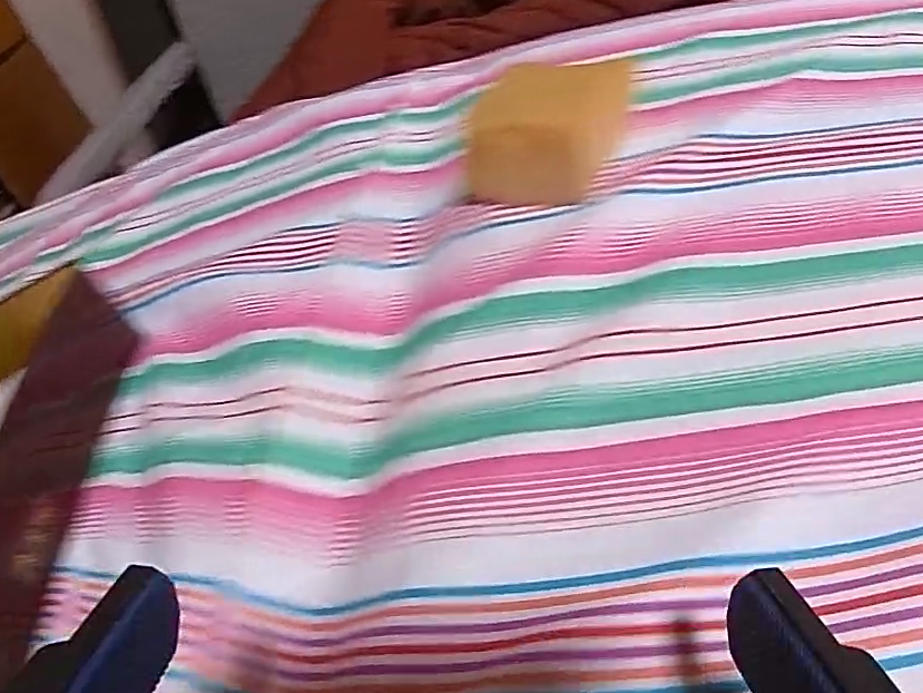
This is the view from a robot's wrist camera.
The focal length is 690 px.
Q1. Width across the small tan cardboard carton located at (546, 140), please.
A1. I'd say 6.1cm.

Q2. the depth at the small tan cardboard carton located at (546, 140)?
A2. Roughly 24.1cm.

